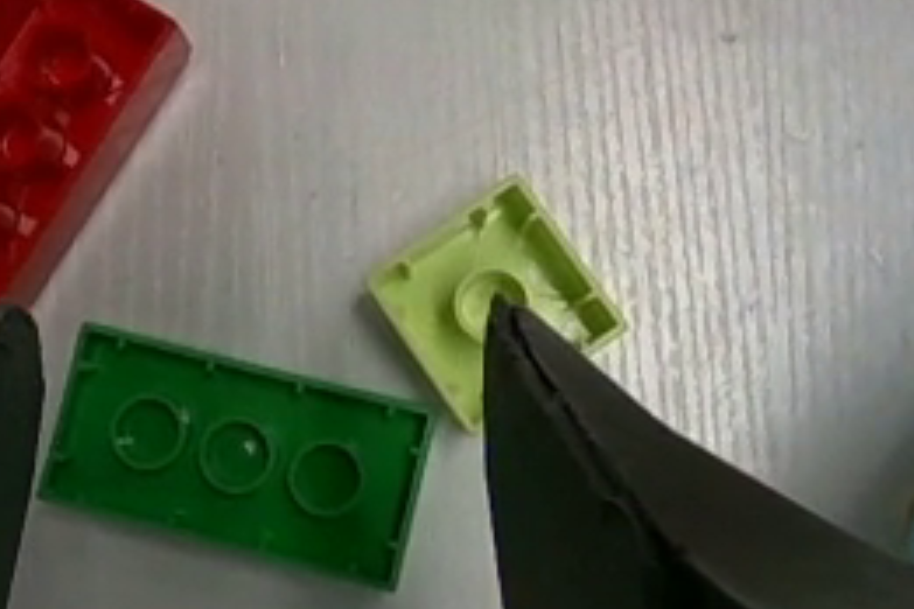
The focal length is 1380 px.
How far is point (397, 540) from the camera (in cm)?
23.1
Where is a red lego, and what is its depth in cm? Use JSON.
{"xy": [61, 68], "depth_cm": 24.5}
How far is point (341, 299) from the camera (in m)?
0.250
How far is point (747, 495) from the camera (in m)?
0.094
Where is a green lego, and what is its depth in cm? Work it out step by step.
Position in the image: (257, 460)
Edges: (217, 541), (262, 368)
Size in the image = sqrt((262 - 217)^2 + (541 - 368)^2) = 179 px
Actual size: about 3.1 cm
Depth = focal length * actual size / size in the image = 1380 * 3.1 / 179 = 23.9 cm
